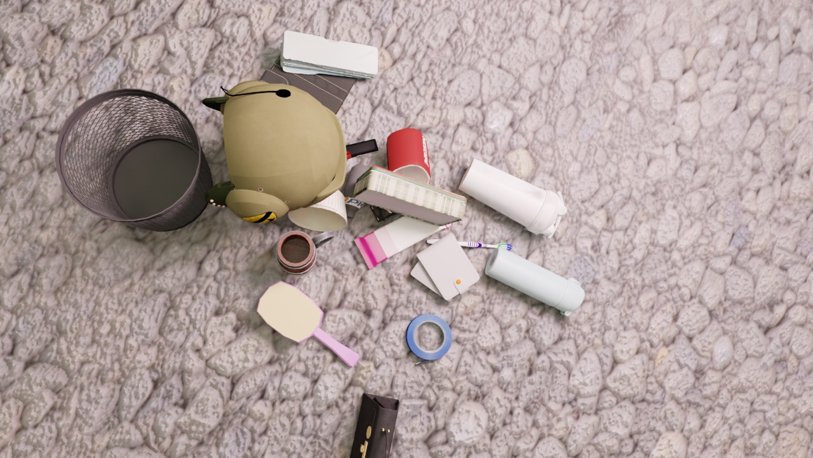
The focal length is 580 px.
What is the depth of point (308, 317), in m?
1.114
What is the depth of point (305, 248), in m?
1.082
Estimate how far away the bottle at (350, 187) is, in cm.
118.7
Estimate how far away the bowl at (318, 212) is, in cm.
114.4
